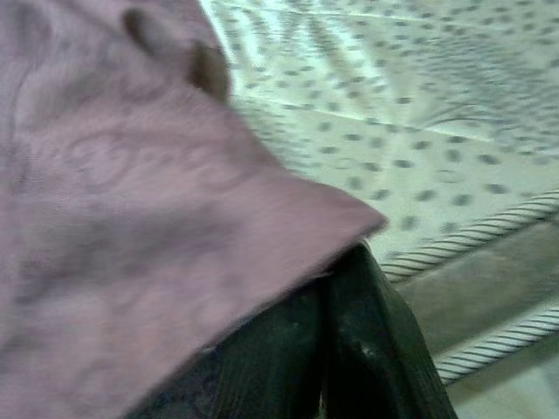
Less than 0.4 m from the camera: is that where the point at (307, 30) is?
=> yep
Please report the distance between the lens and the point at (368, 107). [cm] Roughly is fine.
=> 21 cm
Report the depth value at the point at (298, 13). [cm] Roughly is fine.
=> 27 cm
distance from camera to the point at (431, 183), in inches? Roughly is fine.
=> 7 in
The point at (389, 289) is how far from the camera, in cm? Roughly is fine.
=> 7 cm
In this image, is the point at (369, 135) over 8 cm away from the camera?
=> yep
